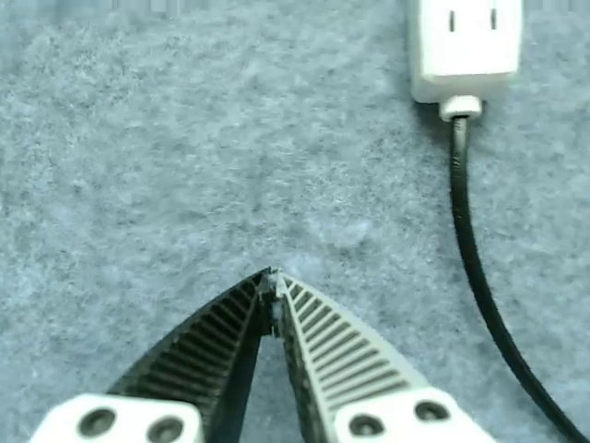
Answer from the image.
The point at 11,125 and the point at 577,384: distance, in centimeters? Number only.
19.2
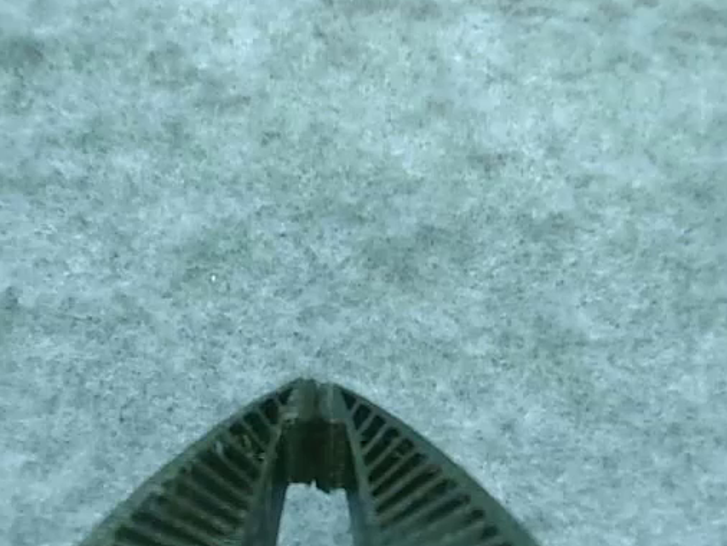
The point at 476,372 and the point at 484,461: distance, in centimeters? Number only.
1.9
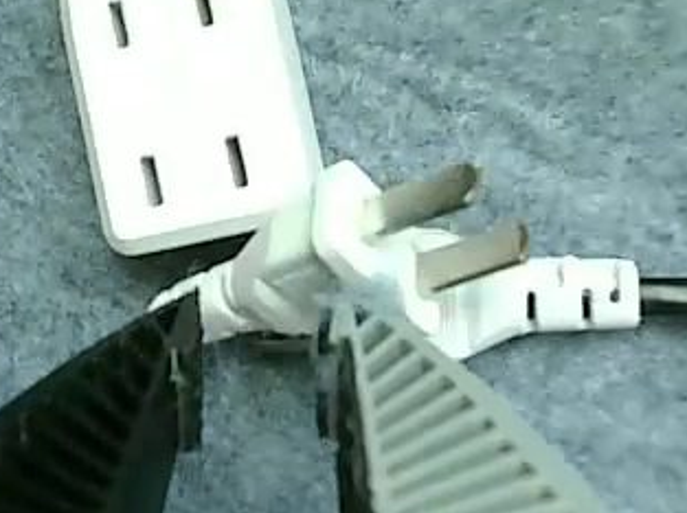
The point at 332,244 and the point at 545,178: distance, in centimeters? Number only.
3.6
